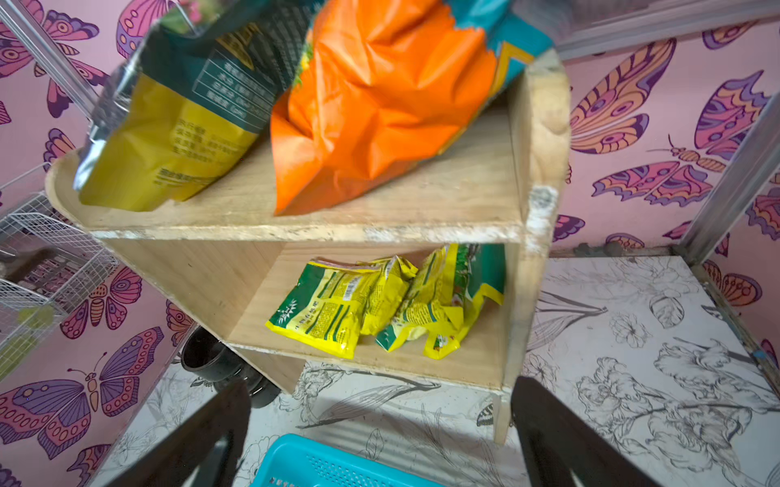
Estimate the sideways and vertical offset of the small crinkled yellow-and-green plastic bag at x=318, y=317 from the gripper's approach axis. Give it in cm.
left 9 cm, then down 16 cm
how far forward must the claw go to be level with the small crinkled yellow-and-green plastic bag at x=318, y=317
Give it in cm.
22 cm
